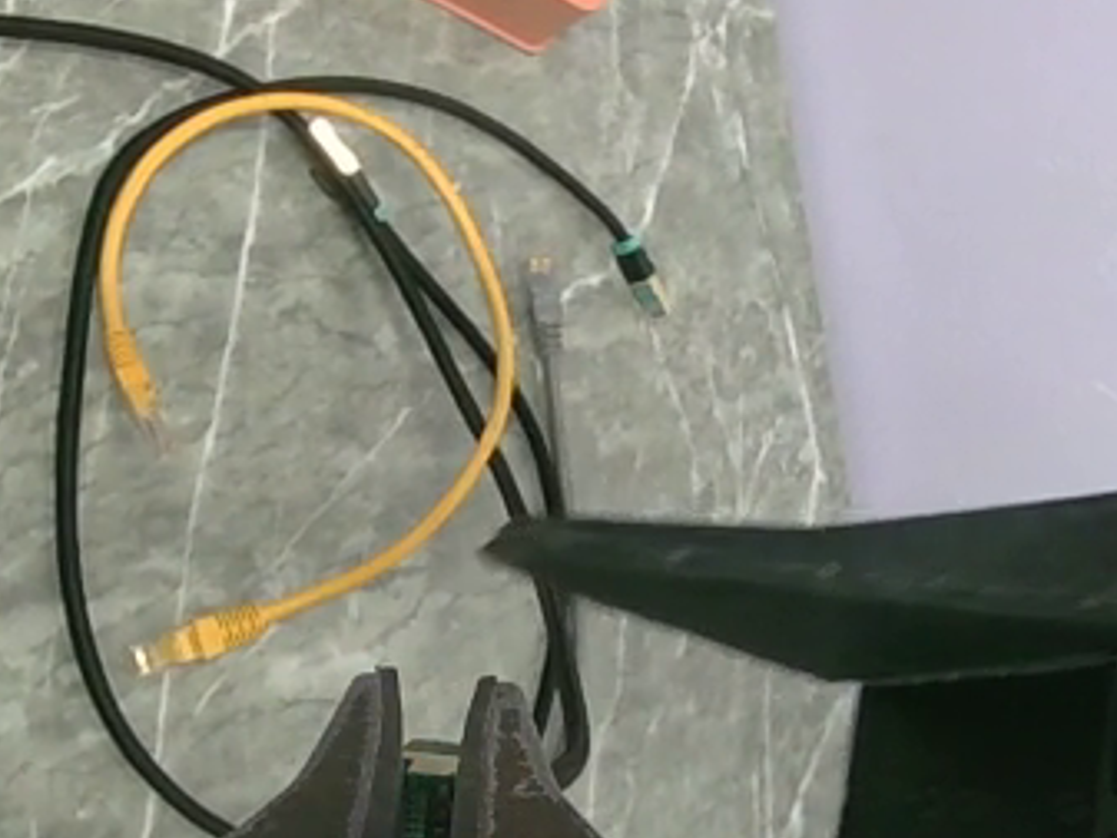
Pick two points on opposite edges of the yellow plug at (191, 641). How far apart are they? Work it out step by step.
Actual size ≈ 4.5 cm
Endpoints: (138, 659), (267, 616)
Size in pixels = √((267 - 138)² + (659 - 616)²) = 136 px
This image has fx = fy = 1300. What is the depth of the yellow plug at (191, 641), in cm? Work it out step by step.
Distance from the camera = focal length · actual size / size in pixels = 1300 · 4.5 / 136 = 43.0 cm
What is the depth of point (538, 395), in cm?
56.7
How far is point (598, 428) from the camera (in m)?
0.595
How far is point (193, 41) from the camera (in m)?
0.454
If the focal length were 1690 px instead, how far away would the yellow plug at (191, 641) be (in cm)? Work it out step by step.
Distance from the camera = focal length · actual size / size in pixels = 1690 · 4.5 / 136 = 55.9 cm
